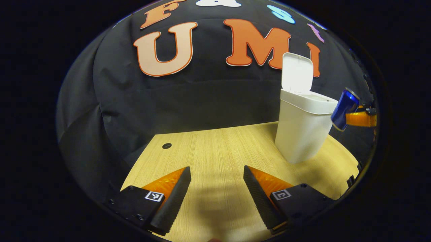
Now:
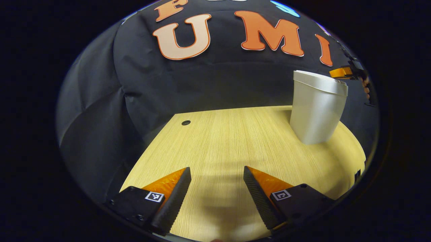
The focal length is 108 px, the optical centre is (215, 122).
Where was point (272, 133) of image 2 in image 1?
[258, 156]
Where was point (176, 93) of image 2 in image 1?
[155, 113]
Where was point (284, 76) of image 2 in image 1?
[269, 94]
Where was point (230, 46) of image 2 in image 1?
[214, 61]
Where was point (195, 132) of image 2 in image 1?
[177, 157]
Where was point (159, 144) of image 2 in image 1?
[141, 170]
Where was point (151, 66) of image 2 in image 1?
[129, 81]
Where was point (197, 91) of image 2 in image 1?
[177, 112]
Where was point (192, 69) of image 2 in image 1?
[172, 87]
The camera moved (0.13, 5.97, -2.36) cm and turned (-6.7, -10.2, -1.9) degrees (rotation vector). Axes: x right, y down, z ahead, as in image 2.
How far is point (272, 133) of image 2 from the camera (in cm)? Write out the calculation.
Same point in image 1: (258, 156)
Lens distortion: too large to triangulate
Estimated depth ≈ 37.2 cm
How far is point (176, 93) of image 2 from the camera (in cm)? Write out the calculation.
Same point in image 1: (155, 113)
Lens distortion: too large to triangulate
Estimated depth ≈ 50.6 cm
